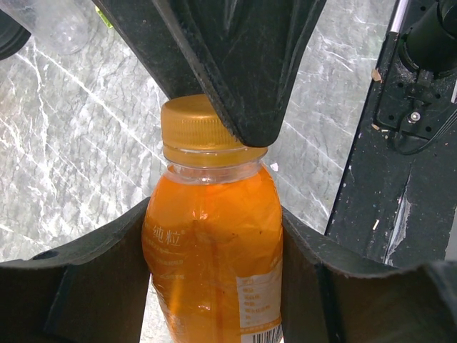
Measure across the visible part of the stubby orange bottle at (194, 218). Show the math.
Actual span ≈ 5.3 cm
Endpoints: (144, 219), (281, 218)
Span in pixels = sqrt((281 - 144)^2 + (219 - 218)^2) = 137 px
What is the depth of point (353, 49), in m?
0.329
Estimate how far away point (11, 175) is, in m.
0.331
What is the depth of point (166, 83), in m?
0.119
